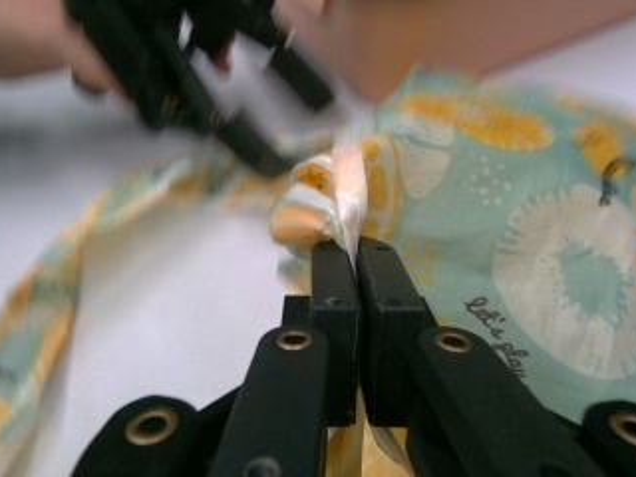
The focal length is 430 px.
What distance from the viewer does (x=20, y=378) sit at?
18.4cm

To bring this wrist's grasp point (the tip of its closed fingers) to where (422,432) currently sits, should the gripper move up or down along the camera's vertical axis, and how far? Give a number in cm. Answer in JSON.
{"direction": "down", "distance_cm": 2.4}

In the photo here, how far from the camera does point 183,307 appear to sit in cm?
20.2

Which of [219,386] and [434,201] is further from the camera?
[434,201]

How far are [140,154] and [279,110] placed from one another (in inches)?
3.67

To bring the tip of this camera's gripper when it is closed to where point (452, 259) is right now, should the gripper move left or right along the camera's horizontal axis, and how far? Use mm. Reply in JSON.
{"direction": "right", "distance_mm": 59}

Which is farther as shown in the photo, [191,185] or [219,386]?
[191,185]

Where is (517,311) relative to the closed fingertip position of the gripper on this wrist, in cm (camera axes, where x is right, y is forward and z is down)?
(8.2, 7.8, 2.3)

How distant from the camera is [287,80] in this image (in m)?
0.246

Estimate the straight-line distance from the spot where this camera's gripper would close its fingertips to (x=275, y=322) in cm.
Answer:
9.1

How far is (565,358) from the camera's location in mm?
178

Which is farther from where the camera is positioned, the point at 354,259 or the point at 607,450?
the point at 354,259

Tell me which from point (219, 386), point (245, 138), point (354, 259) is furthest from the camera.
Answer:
point (245, 138)

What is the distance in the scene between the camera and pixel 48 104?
0.304 meters

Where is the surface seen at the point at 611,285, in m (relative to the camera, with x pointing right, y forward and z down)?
(0.130, 0.193, 0.021)

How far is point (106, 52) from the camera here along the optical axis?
6.98 inches

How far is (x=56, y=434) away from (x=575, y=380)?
0.210 meters

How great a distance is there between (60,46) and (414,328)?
22.3cm

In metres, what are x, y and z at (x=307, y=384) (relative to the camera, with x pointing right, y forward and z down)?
(-0.002, 0.061, 0.021)

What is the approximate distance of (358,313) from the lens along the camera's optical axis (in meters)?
0.078

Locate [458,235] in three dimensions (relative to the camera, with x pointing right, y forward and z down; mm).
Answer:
(68, 212, -1)

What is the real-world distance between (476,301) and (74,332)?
0.610 ft

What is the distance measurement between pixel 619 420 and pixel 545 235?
0.545ft

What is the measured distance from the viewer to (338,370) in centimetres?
7.9

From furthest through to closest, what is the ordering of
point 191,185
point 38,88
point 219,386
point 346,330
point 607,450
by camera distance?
point 38,88 > point 191,185 > point 219,386 > point 346,330 > point 607,450

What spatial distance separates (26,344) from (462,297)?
0.200m

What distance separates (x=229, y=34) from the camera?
22.6 cm
